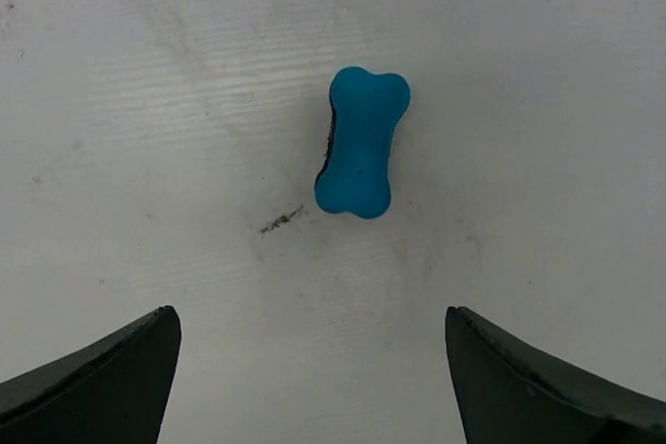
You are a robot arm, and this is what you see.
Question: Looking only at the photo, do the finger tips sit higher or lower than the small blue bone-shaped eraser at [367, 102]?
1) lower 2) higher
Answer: 1

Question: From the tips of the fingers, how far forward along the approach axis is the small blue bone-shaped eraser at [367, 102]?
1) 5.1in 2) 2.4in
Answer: 1

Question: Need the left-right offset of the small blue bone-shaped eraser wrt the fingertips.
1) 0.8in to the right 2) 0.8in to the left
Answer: 1

